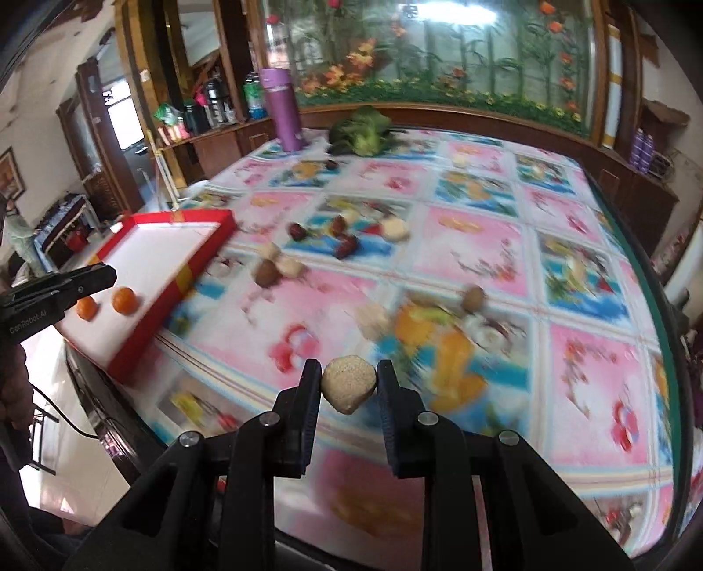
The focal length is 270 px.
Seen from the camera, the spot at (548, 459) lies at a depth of 0.119 m.
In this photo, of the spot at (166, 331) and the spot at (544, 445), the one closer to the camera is the spot at (544, 445).
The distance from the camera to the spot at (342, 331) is 0.215 m.
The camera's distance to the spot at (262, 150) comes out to 0.590 m.
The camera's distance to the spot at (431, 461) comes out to 0.062 m.
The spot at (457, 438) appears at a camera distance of 0.066 m.
